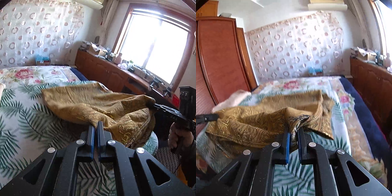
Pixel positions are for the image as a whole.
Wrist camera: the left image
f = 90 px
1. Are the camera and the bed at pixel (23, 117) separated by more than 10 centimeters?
yes
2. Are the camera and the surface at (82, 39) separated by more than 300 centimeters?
no
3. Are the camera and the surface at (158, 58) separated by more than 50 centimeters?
yes
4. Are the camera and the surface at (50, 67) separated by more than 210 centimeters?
no
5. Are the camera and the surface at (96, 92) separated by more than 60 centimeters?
no
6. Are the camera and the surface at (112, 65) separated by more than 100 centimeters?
yes
